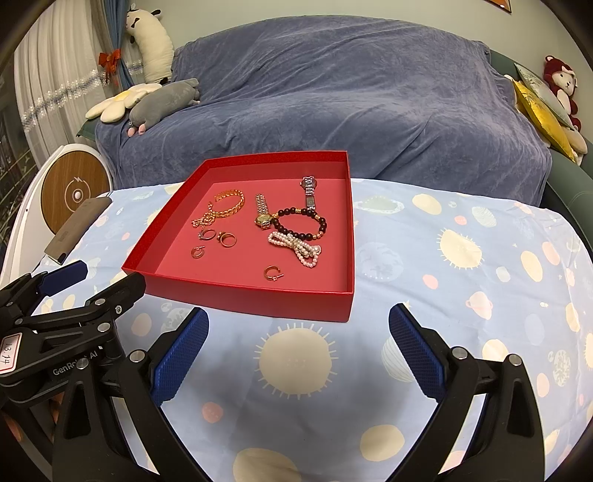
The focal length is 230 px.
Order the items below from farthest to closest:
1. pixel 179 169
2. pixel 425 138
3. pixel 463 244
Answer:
pixel 179 169
pixel 425 138
pixel 463 244

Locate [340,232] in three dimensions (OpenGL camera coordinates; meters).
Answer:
(0.052, 0.010, -0.268)

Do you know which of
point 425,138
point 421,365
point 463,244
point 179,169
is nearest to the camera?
point 421,365

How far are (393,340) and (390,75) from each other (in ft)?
3.685

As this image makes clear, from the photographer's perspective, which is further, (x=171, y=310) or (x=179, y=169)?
(x=179, y=169)

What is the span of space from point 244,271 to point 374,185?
0.763 ft

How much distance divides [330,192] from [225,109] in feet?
2.610

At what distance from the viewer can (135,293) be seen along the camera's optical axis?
0.122m

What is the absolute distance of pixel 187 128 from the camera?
78.0 cm

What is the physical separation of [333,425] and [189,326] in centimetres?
13.7

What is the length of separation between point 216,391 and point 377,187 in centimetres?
33.4

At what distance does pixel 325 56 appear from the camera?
0.829 m

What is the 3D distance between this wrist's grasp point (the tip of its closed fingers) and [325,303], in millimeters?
47

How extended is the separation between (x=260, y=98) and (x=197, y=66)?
26.91 inches

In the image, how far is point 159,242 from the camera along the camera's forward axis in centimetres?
26.3

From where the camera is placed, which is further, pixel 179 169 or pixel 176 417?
pixel 179 169

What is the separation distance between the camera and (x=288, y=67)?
2.877ft

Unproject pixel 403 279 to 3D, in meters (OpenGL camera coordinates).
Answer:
(0.110, -0.039, -0.216)

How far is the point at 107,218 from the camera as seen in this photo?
0.364 meters

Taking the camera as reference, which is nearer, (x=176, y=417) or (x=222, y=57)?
(x=176, y=417)

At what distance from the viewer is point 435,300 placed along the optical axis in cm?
19.2

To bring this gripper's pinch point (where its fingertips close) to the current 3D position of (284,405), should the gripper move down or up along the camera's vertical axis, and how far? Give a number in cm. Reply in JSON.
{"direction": "down", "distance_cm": 9.3}

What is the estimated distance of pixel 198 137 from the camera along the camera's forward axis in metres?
0.774

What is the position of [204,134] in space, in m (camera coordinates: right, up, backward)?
(-0.360, 0.415, -0.767)

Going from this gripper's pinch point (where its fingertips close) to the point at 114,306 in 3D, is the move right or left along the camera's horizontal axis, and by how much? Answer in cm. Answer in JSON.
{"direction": "left", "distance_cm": 10.7}

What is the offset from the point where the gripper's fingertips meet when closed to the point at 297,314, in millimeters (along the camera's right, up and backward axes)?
(0, -27, -61)

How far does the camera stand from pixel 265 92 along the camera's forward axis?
3.051ft
